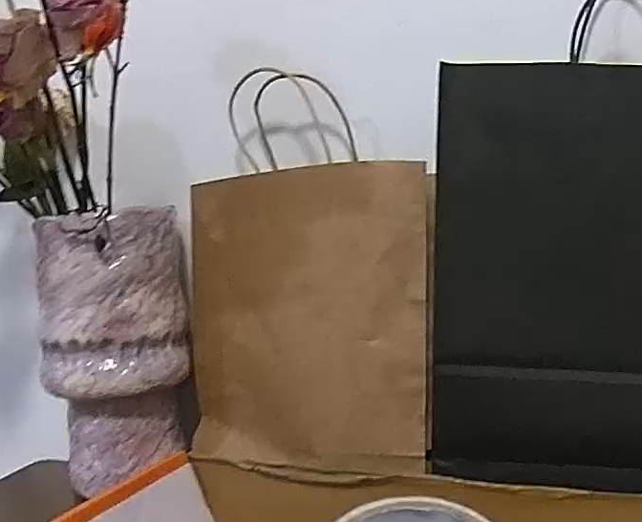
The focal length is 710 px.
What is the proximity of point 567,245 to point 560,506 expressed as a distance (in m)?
0.16

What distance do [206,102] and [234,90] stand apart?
29mm

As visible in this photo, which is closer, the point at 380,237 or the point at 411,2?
the point at 380,237

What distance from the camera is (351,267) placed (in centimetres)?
52.5

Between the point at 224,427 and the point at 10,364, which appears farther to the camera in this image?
the point at 10,364

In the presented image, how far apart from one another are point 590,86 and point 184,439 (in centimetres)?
44.8

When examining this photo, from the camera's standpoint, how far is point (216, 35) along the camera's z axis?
628mm

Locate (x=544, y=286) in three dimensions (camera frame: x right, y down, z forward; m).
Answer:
(0.139, 0.013, 0.432)

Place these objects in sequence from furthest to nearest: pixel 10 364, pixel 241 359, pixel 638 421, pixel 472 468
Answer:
pixel 10 364, pixel 241 359, pixel 472 468, pixel 638 421

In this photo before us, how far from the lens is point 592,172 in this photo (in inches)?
16.58

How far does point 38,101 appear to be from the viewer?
0.50 m

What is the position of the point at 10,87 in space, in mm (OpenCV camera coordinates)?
(-225, -134, 472)

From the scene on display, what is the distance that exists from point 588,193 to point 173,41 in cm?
41.2

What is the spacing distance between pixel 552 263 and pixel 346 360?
0.17m

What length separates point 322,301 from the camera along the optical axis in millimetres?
531

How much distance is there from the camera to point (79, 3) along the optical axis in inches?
17.54

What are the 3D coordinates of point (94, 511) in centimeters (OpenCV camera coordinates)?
(-13.2, 13.5, 37.1)

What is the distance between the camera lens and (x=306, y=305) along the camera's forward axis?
53.6 centimetres

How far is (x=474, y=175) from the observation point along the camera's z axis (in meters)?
0.45

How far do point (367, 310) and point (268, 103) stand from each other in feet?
0.70

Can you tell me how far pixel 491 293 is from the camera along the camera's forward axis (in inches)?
17.47

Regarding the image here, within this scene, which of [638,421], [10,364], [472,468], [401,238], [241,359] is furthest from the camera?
[10,364]

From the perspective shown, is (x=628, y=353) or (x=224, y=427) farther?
(x=224, y=427)
